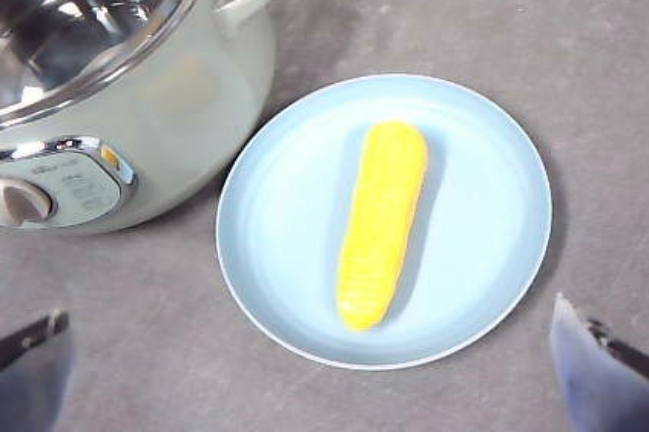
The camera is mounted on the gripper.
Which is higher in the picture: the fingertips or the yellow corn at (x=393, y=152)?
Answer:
The yellow corn at (x=393, y=152)
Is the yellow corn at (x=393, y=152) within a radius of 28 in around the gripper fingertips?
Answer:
Yep
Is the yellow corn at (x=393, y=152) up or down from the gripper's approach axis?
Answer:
Down
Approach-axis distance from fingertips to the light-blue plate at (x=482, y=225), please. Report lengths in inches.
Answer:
10.3 in
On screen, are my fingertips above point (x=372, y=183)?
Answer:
Nope
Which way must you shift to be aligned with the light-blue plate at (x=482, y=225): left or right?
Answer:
Right
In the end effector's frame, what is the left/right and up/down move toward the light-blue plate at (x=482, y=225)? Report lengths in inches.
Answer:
Right 3.9 in, down 3.7 in
